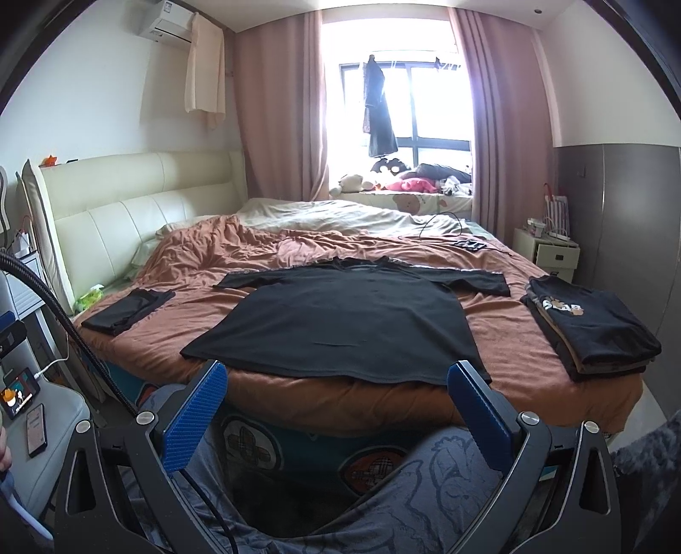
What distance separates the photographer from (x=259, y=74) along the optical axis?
5.486 ft

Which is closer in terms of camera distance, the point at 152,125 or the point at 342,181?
the point at 152,125

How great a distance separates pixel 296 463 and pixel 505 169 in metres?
2.069

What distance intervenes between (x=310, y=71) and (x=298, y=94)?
214 millimetres

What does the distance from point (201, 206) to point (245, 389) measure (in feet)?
4.445

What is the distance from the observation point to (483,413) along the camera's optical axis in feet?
0.284

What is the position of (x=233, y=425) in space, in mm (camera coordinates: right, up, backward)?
(-194, -265, -422)

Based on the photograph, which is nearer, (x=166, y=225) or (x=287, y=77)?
(x=166, y=225)

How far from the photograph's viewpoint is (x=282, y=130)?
1824mm

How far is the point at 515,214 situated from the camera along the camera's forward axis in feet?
5.353

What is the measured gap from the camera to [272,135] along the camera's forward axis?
184.9cm

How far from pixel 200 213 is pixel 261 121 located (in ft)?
3.391

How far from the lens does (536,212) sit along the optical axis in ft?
5.132

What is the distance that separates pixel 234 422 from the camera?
419 millimetres

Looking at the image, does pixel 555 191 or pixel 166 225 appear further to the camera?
pixel 555 191

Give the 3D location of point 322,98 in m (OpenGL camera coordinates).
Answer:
(-0.104, 1.341, -1.622)

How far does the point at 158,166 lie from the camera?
1065 mm
